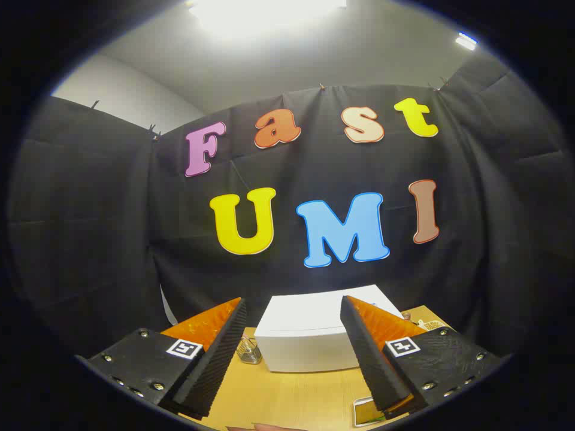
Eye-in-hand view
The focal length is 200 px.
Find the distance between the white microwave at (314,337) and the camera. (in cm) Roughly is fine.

Roughly 40 cm

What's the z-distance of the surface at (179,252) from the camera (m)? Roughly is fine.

Roughly 0.86 m

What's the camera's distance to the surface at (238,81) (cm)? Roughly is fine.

Roughly 169 cm

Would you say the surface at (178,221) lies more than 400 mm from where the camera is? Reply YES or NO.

YES

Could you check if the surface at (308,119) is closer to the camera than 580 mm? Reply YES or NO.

NO

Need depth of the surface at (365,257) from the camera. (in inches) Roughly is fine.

Roughly 27 in

